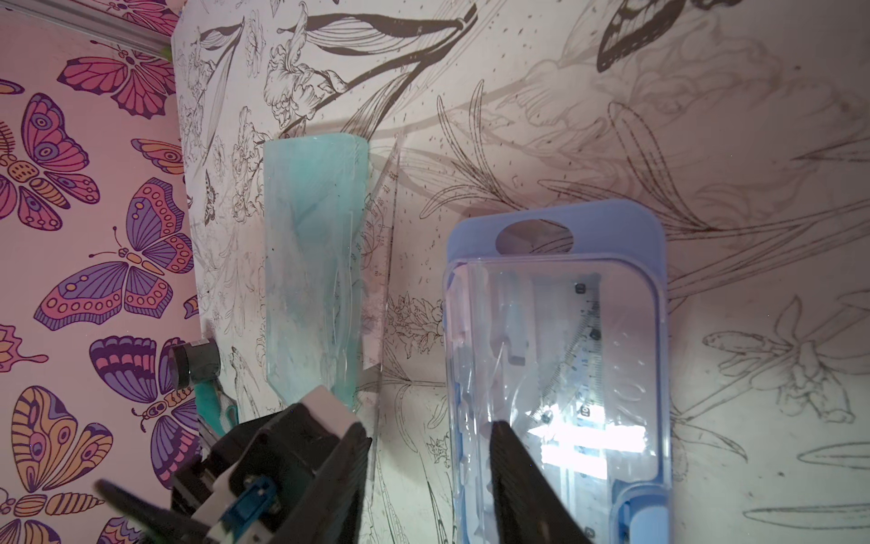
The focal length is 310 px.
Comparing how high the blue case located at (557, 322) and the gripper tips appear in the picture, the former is higher.
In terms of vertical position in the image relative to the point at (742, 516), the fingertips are further up.
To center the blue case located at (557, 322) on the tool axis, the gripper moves 0.060 meters to the right and 0.002 meters up.
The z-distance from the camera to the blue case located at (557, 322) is 0.143 meters.
